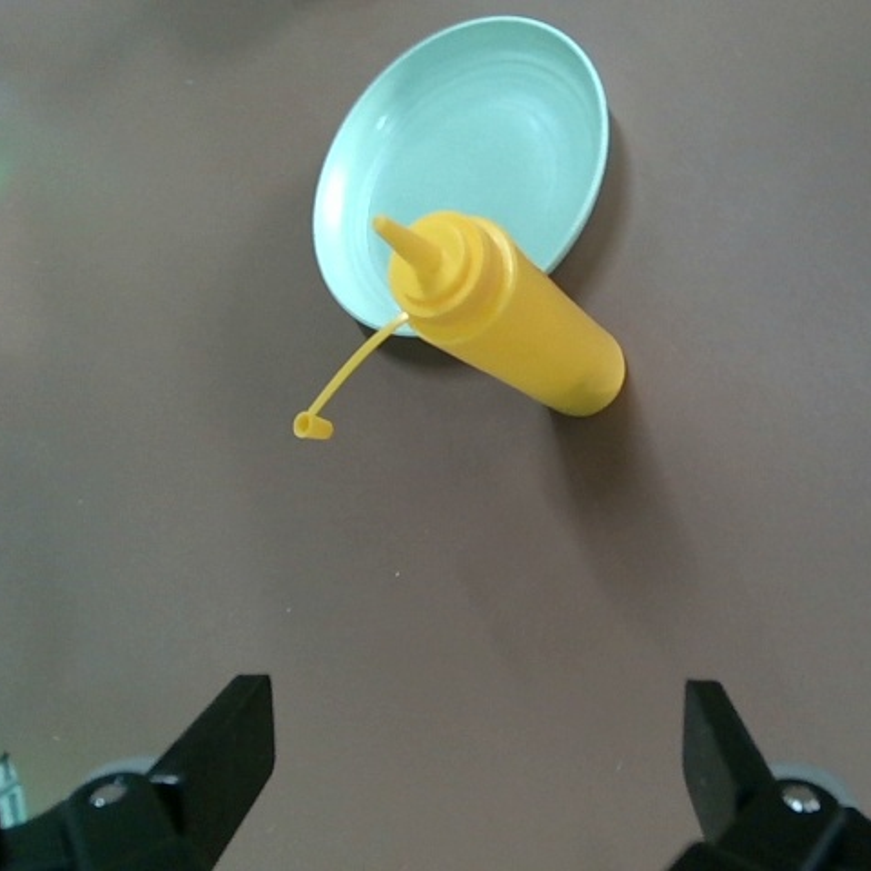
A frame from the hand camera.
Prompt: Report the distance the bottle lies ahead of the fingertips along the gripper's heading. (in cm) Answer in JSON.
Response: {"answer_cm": 7.7}

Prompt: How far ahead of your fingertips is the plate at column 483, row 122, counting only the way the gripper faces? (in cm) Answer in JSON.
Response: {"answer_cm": 28.9}

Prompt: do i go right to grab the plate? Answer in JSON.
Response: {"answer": false}

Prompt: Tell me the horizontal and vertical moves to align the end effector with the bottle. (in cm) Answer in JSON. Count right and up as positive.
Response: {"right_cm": -0.6, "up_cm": 9.7}

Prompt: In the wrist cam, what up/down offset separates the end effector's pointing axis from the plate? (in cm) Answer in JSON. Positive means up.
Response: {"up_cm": 22.0}

